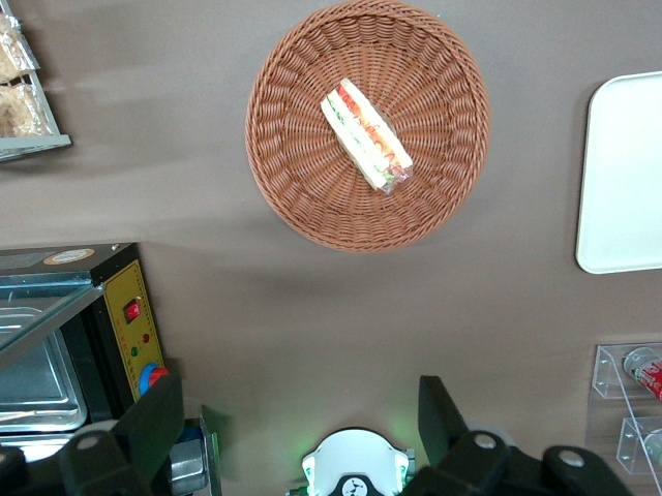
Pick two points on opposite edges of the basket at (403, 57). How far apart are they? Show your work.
True span ≈ 28.9 cm
Opposite edges: (246, 126), (488, 126)
Span in the image = 488 − 246 = 242 px
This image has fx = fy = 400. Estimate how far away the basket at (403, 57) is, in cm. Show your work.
Depth = focal length × true span ÷ span in the image = 400 × 28.9 ÷ 242 = 47.8 cm
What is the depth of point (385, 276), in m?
0.602
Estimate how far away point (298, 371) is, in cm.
66.5
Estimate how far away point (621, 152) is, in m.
0.529
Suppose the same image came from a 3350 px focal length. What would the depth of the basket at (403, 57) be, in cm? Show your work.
Depth = focal length × true span ÷ span in the image = 3350 × 28.9 ÷ 242 = 400.1 cm
